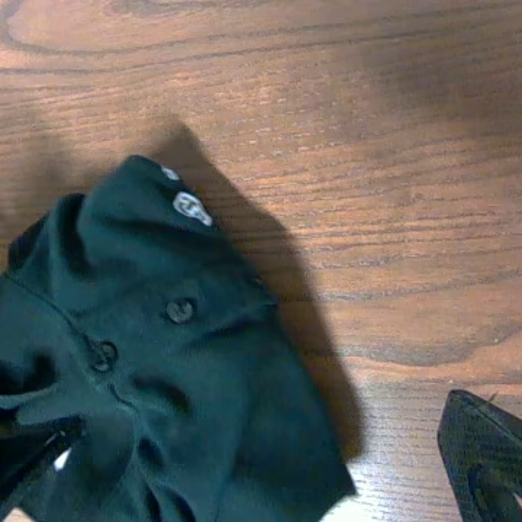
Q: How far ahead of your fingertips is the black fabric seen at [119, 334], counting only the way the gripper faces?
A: To be level with the black fabric seen at [119, 334], the gripper must still advance 0.141 meters.
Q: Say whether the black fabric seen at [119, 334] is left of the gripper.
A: yes
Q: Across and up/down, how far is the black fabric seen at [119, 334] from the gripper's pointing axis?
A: To line the gripper up with the black fabric seen at [119, 334] in its own frame, it should move 0.046 meters to the left and 0.071 meters down.
